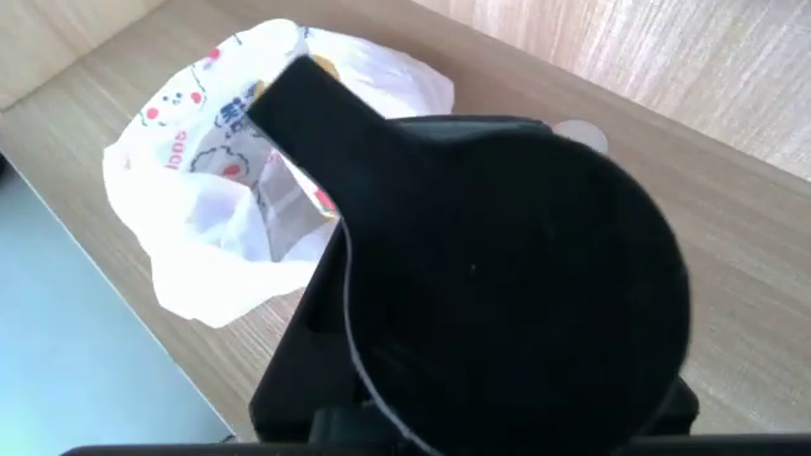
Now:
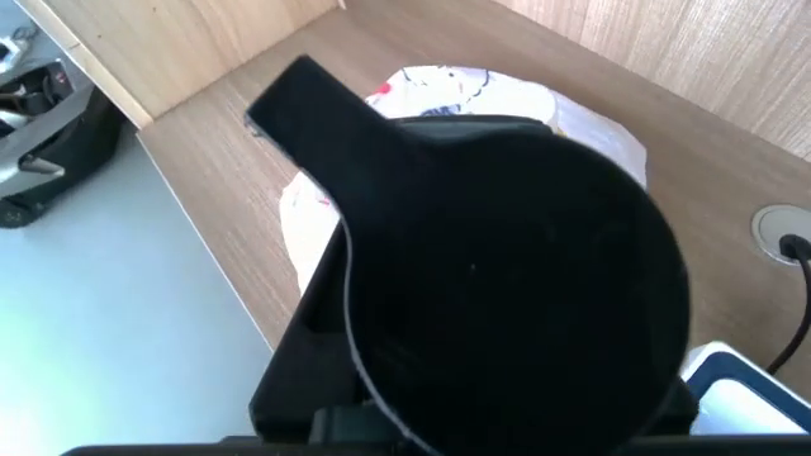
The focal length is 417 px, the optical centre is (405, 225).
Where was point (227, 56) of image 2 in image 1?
[73, 41]
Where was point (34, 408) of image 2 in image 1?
out of view
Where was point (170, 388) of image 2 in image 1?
[99, 399]
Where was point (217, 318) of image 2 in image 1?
[142, 323]
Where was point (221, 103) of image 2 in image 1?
[75, 91]
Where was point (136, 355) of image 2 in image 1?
[57, 373]
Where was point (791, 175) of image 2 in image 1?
[583, 97]
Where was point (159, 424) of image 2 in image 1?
[90, 438]
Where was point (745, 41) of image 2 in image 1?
out of view
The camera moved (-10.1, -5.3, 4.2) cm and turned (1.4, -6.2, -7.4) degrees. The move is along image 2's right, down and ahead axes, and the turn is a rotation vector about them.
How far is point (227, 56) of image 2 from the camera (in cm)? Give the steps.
In image 1: (73, 41)
Lens distortion: small
Corrected for the turn = (73, 41) rotated by (-1.4, 6.2, 7.4) degrees = (167, 31)
Disparity in x = 167 − 227 = -60 px
Pixels from centre = 167 − 405 = -238 px
Depth = (focal length × move right − pixels from centre × move ahead) ÷ disparity = (417 × (-10.1) − (-238) × 4.2) ÷ (-60) = (-4211.7 − (-999.6)) ÷ (-60) = -3212.1 ÷ (-60) = 53.5 cm
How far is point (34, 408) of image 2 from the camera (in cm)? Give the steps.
In image 1: out of view, so can't triangulate
Depth ≈ 109.5 cm
